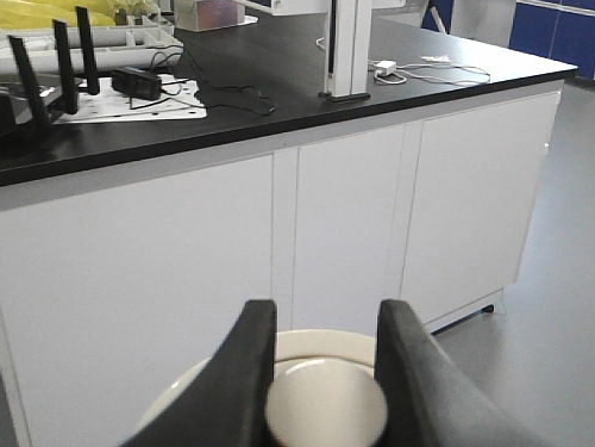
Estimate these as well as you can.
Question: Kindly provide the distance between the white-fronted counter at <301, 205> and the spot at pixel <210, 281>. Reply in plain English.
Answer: Close to 0.24 metres.

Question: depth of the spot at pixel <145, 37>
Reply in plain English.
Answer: 1.51 metres, roughly.

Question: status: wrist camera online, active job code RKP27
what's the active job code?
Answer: the active job code is RKP27.

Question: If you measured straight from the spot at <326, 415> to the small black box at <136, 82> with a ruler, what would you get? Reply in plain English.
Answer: That's roughly 1.13 metres.

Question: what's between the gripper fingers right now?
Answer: there's a rounded, cream-colored object between the fingers.

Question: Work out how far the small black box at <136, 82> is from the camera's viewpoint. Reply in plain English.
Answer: Somewhere near 1.14 metres.

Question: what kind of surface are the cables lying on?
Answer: they're on a black countertop.

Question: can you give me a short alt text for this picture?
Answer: a gripper's view of a long white cabinet unit with electronics and wires on top, on a grey floor.

